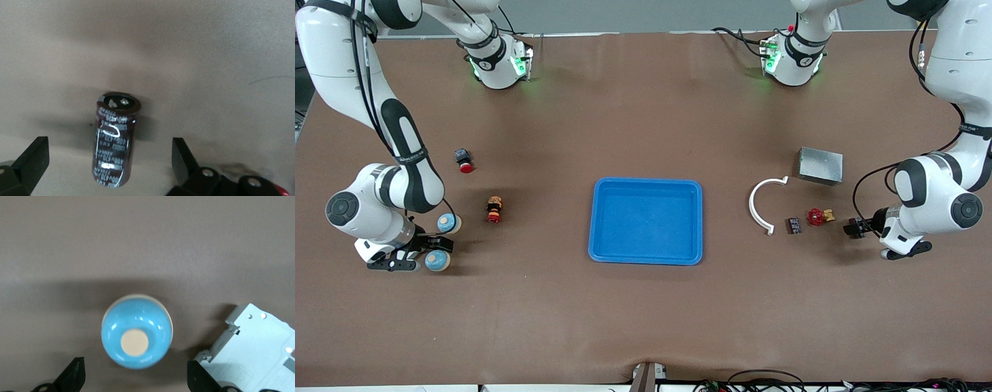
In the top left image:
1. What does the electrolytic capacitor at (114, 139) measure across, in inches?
roughly 1.0 inches
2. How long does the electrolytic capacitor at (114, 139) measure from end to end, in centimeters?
I make the electrolytic capacitor at (114, 139) about 6.7 centimeters.
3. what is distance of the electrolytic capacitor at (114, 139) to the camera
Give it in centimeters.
The electrolytic capacitor at (114, 139) sits about 13.7 centimeters away.
